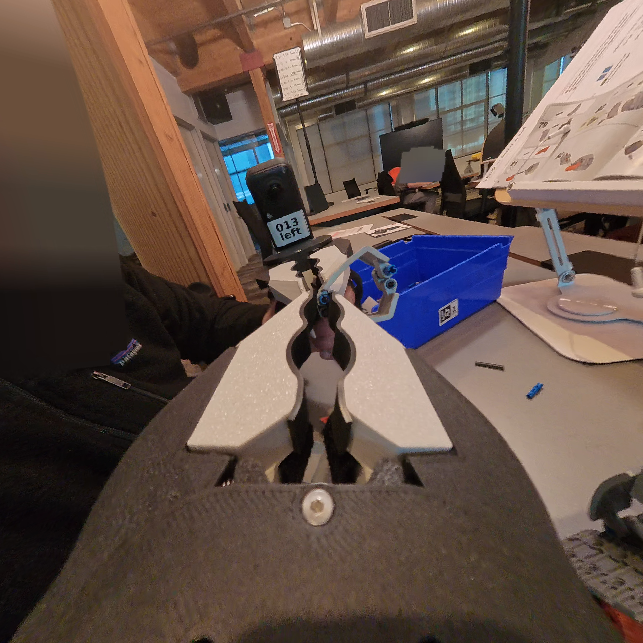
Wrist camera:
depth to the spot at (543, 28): 482 cm
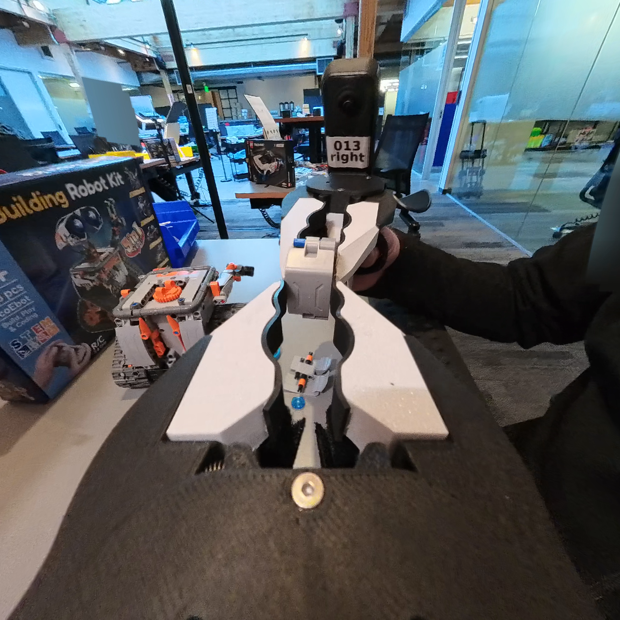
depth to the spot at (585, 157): 245 cm
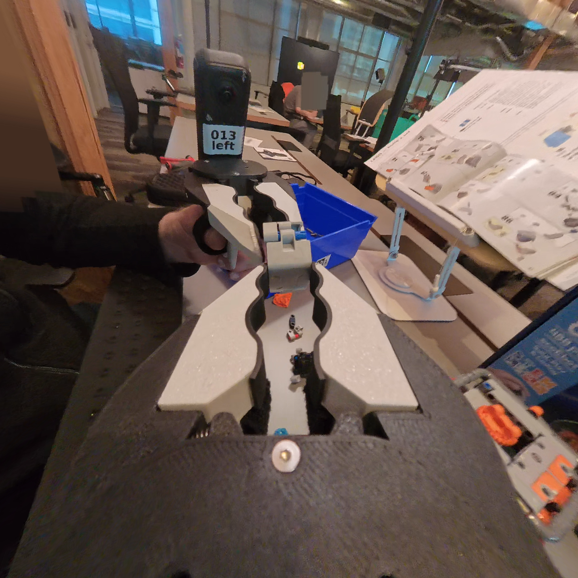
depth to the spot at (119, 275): 36 cm
